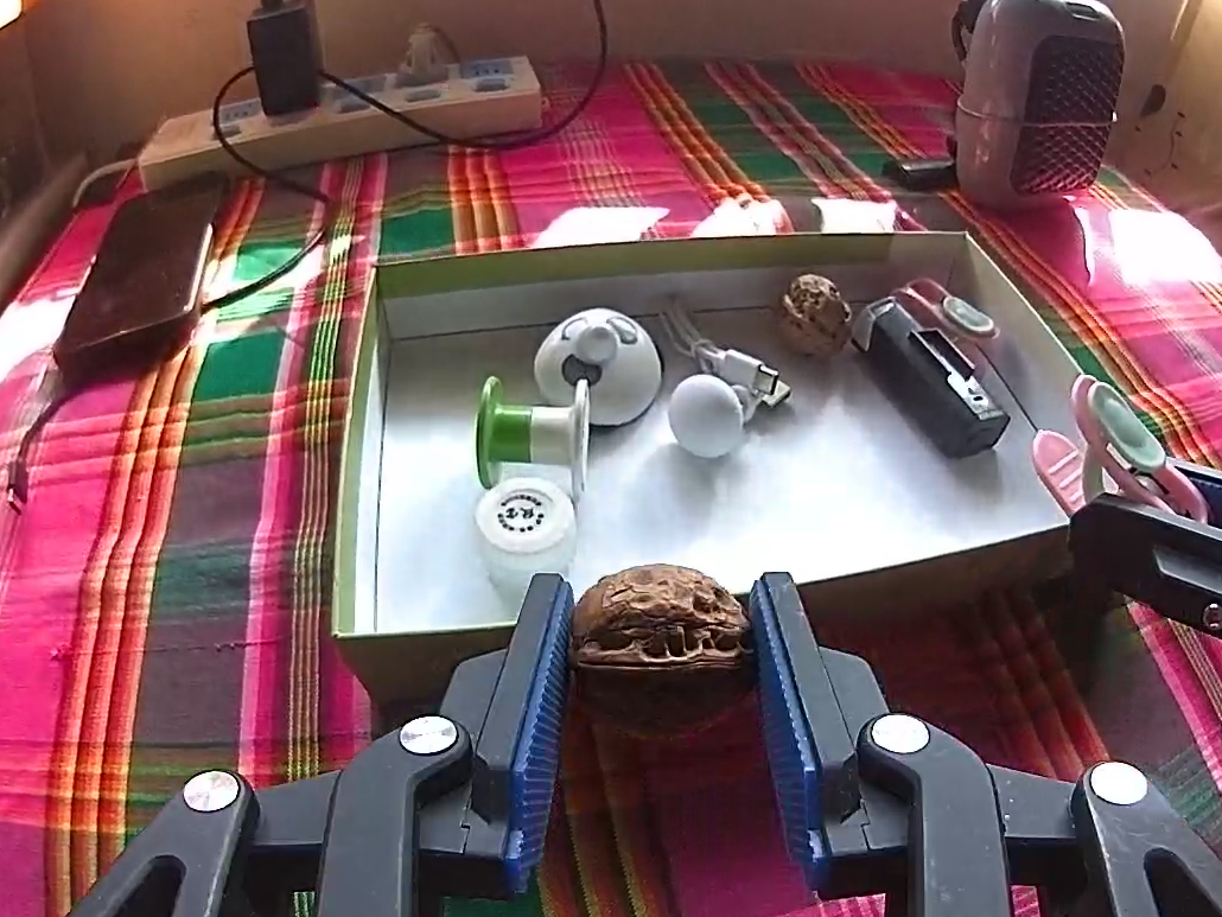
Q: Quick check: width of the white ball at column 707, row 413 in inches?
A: 0.9 inches
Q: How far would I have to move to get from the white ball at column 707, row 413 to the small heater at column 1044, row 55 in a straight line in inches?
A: 10.8 inches
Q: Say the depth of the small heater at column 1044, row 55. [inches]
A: 12.1 inches
